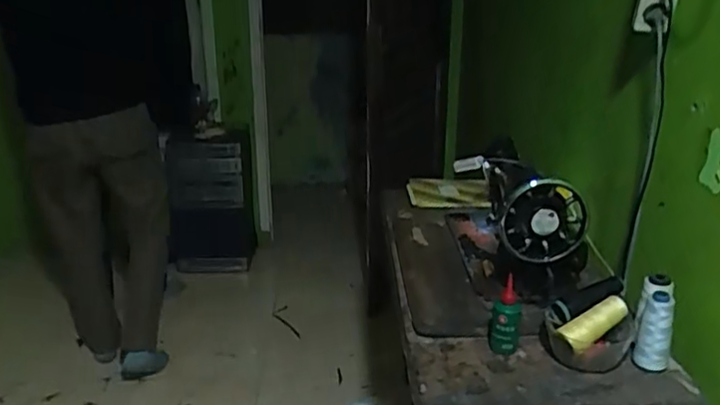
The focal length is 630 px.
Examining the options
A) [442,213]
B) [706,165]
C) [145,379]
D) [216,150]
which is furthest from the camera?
[216,150]

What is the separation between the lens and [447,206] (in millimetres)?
1401

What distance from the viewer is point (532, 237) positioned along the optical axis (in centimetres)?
95.8

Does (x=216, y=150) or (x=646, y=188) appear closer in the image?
(x=646, y=188)

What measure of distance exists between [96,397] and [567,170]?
158.2 cm

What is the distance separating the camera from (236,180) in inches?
101.14

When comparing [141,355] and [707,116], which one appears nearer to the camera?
[707,116]

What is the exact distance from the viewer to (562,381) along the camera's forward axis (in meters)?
0.858

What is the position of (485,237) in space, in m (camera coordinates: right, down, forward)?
(0.244, 0.069, 1.231)

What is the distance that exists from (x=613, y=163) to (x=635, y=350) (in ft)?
1.401

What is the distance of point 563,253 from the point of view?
3.173 feet

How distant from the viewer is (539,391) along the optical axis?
0.844 metres

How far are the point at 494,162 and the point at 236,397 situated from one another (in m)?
1.280

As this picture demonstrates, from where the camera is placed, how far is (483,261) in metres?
1.094

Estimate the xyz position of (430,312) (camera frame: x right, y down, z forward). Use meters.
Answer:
(0.112, 0.176, 1.008)

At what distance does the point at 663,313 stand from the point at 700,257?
13.1 centimetres

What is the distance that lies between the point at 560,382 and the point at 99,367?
173.2 centimetres

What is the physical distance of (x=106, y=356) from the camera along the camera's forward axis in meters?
2.151

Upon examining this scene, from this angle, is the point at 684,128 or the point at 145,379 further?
the point at 145,379

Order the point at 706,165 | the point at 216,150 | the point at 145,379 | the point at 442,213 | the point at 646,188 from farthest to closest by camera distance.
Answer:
the point at 216,150 → the point at 145,379 → the point at 442,213 → the point at 646,188 → the point at 706,165

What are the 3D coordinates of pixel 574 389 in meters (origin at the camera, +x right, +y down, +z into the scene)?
(0.288, 0.250, 0.846)

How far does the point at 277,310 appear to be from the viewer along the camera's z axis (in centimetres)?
252.2

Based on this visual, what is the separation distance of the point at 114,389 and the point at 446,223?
1.303 m
